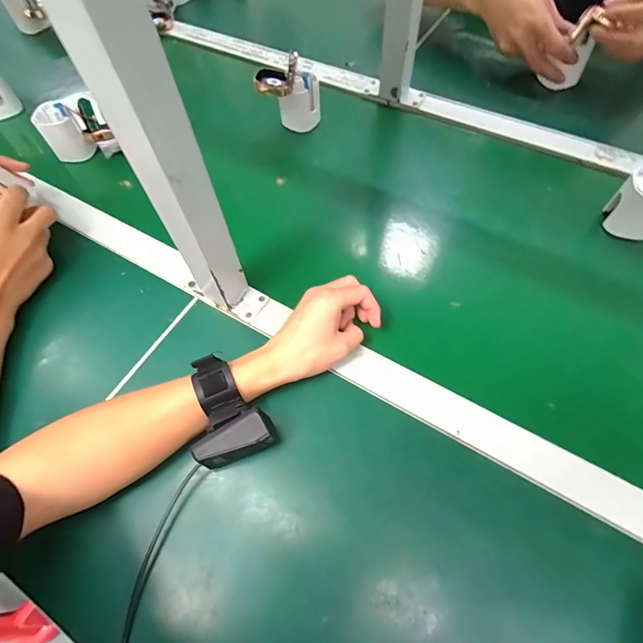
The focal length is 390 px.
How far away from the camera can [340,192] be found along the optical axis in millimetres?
556

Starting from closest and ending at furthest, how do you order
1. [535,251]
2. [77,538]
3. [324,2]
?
[77,538] → [535,251] → [324,2]

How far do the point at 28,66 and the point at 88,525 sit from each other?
3.542 ft

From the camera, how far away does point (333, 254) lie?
508 millimetres

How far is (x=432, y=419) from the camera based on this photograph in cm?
37.6

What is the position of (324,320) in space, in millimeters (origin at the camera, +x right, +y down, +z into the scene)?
(3, -1, 362)

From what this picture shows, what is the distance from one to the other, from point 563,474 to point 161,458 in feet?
1.172

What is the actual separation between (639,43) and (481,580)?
0.670 metres

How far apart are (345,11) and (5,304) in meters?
0.933

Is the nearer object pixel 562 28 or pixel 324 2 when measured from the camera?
pixel 562 28

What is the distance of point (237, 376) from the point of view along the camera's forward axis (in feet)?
1.153

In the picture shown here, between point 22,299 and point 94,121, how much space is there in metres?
0.309

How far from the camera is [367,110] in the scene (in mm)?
650

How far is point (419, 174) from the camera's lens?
546 mm

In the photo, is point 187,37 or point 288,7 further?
point 288,7

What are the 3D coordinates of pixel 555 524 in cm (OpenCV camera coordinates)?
(19.8, 17.1, 32.8)

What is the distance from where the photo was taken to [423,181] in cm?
54.0

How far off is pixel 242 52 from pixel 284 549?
82.2 centimetres

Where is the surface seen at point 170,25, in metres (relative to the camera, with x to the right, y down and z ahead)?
(-0.304, -0.597, 0.784)

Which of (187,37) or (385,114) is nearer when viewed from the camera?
(385,114)

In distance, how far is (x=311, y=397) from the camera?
38.7 cm

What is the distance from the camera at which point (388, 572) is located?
0.351 m

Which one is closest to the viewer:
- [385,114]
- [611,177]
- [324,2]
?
[611,177]
